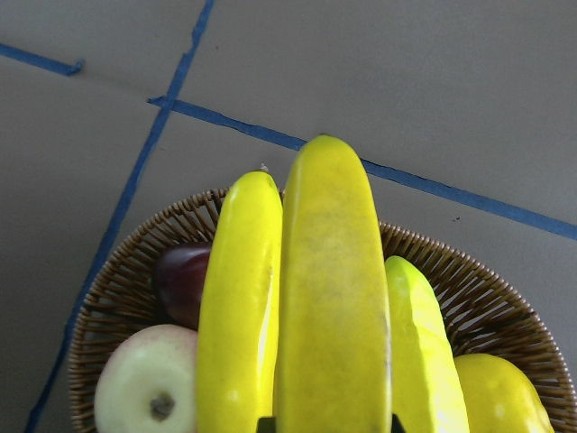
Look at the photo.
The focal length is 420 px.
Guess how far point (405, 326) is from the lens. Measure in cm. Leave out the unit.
22.3
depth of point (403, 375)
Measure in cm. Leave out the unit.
21.2
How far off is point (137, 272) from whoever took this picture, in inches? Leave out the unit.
11.3
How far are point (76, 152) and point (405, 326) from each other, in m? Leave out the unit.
0.286
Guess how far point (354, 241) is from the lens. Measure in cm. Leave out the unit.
13.0
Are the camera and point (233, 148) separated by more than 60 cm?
No
